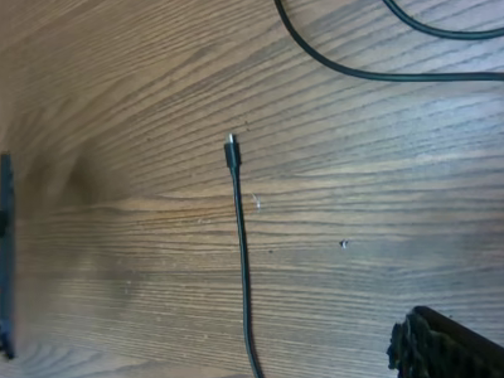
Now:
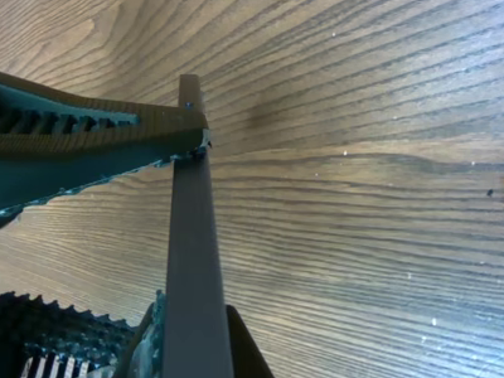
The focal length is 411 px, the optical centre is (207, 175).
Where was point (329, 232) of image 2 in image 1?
[93, 248]
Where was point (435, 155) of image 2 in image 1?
[122, 209]
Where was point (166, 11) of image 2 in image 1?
[21, 134]
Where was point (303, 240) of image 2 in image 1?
[83, 253]
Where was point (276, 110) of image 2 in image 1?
[69, 188]
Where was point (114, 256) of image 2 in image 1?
out of view
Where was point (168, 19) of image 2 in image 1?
[21, 138]
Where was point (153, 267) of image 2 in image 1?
[19, 280]
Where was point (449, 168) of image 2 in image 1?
[127, 215]
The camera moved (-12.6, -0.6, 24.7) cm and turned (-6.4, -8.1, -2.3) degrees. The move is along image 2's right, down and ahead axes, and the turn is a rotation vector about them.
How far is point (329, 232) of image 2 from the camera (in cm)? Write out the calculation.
Match in image 1: (93, 248)
Lens distortion: small
With the camera's turn undone = (93, 248) rotated by (6.4, 8.1, 2.3) degrees = (153, 197)
Shift in x = 153 - 329 = -176 px
Pixels from centre = 153 - 207 = -54 px
Depth = (focal length * move right - pixels from centre * move ahead) / shift = (411 * (-12.6) - (-54) * 24.7) / (-176) = (-5178.6 - (-1333.8)) / (-176) = -3844.8 / (-176) = 21.8 cm
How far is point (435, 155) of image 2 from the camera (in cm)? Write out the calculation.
Match in image 1: (122, 209)
Lens distortion: small
With the camera's turn undone = (122, 209) rotated by (6.4, 8.1, 2.3) degrees = (181, 161)
Shift in x = 181 - 435 = -254 px
Pixels from centre = 181 - 207 = -26 px
Depth = (focal length * move right - pixels from centre * move ahead) / shift = (411 * (-12.6) - (-26) * 24.7) / (-254) = (-5178.6 - (-642.2)) / (-254) = -4536.4 / (-254) = 17.9 cm
